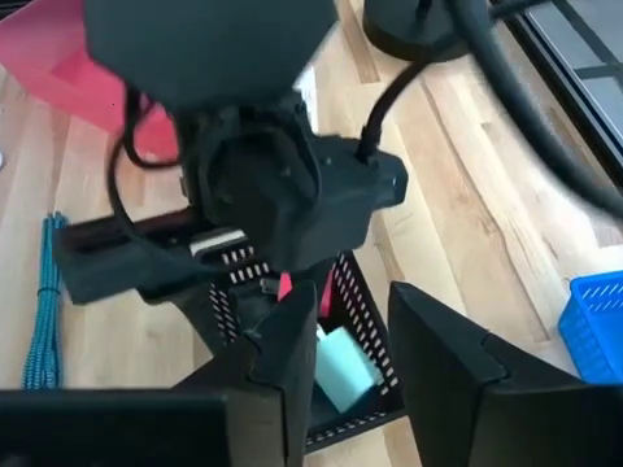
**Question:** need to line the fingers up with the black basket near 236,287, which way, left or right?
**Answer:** The answer is left.

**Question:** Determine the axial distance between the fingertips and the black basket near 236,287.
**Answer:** About 22 centimeters along the axis.

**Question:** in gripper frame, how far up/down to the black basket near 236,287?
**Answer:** Move the gripper 11 centimeters down.

